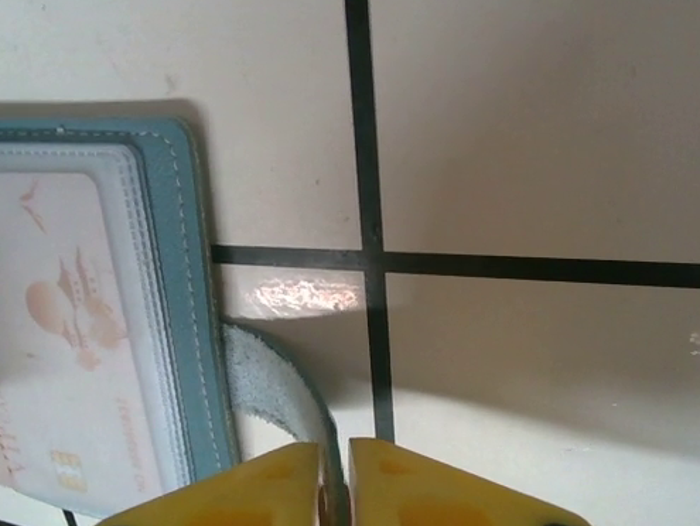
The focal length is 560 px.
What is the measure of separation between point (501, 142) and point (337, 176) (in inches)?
1.06

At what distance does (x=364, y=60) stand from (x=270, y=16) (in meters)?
0.017

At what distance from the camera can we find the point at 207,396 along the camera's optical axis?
0.379 ft

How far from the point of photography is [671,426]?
3.70 inches

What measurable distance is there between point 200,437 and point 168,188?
0.056 metres

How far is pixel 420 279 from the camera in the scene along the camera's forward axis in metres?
0.098

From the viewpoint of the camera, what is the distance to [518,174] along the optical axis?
0.086 m

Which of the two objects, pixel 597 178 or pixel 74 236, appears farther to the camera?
pixel 74 236

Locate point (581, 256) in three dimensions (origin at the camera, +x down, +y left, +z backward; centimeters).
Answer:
(-0.1, -3.6, -8.8)

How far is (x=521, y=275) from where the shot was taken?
0.092 metres

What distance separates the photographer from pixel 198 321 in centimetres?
11.0

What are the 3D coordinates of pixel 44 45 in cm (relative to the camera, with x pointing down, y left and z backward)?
(-4.1, 5.8, -10.3)

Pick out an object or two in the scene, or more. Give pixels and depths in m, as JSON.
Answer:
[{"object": "strap", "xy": [280, 386], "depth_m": 0.113}]

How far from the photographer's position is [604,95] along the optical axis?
79 millimetres

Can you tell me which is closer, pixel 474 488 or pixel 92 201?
pixel 474 488

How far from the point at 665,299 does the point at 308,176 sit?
5.9cm

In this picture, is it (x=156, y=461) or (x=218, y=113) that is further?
(x=156, y=461)

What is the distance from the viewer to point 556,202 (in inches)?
3.38
